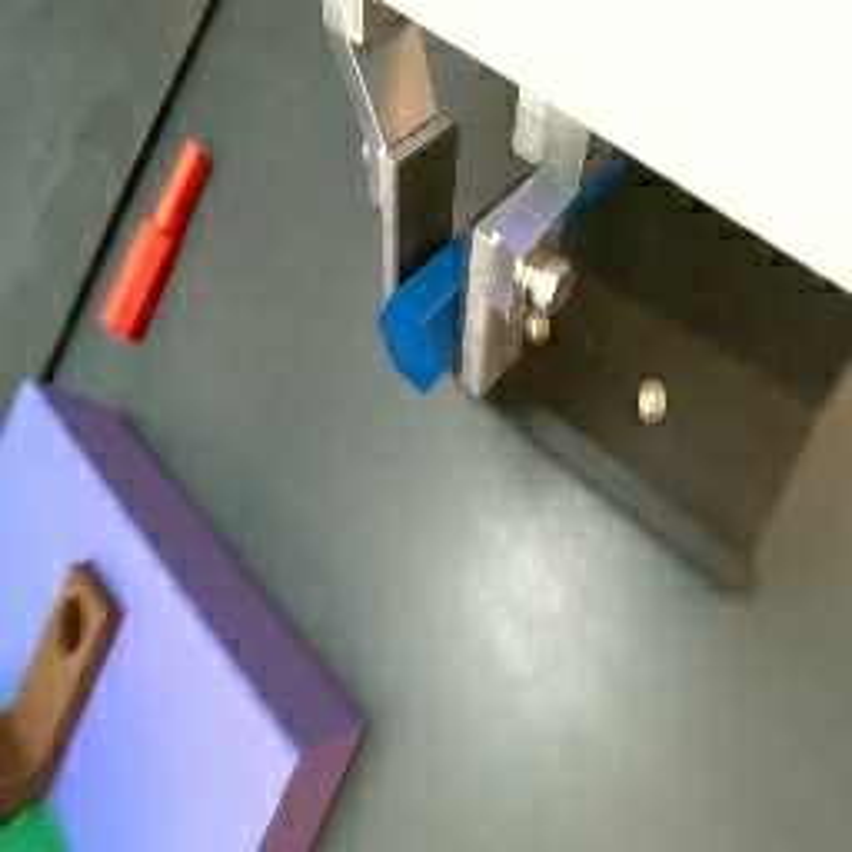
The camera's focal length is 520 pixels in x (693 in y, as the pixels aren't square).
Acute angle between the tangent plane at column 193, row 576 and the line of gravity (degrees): 0°
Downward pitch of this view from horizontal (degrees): 64°
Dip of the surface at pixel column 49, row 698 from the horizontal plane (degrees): 1°
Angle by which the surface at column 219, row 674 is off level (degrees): 0°
